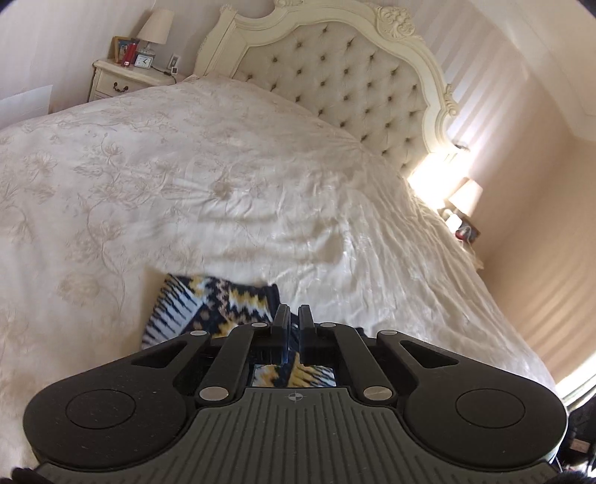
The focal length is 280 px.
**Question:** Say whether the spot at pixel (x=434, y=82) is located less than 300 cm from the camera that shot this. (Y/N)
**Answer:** Y.

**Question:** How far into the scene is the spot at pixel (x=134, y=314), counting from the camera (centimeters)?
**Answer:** Looks like 27.3 cm.

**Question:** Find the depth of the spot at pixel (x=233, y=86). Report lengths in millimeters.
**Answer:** The depth is 1102 mm.

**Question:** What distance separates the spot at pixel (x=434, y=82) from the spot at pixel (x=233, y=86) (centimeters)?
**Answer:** Around 111.7 cm, point to point.

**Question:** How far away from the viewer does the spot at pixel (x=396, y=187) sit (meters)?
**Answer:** The camera is 1.320 m from the spot at pixel (x=396, y=187).

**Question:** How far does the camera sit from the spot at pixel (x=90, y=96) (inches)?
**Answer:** It's 40.6 in away.

